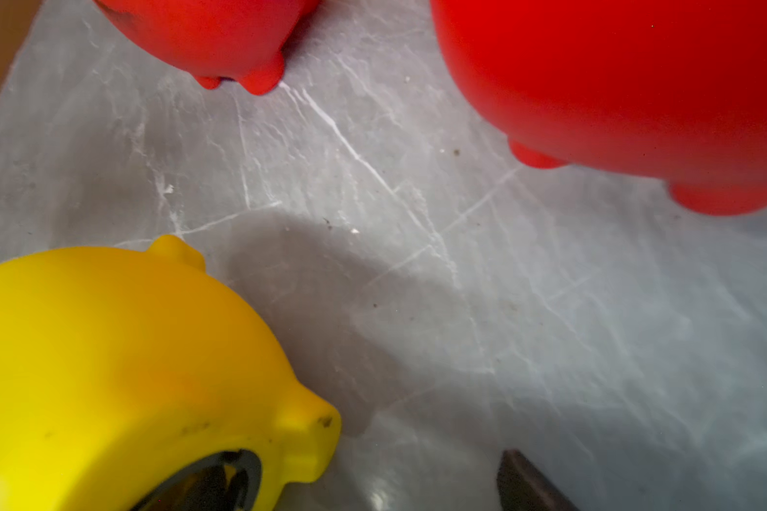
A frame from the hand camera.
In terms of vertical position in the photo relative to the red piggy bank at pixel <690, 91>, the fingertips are further down.
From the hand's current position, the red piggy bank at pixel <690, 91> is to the right.
